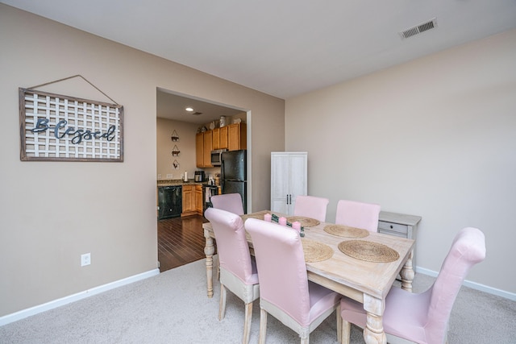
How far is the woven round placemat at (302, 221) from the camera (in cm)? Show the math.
Edges: (286, 218), (319, 224)
Physical span ≈ 35.5 cm
Span in pixels = √((319 − 286)² + (224 − 218)²) = 34 px
Focal length ≈ 210 px
Depth = focal length × physical span ÷ span in pixels = 210 × 35.5 ÷ 34 = 219.3 cm
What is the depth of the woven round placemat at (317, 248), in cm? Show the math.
Edges: (303, 250), (333, 250)
Physical span ≈ 21.5 cm
Span in pixels = 333 − 303 = 30 px
Depth = focal length × physical span ÷ span in pixels = 210 × 21.5 ÷ 30 = 150.5 cm
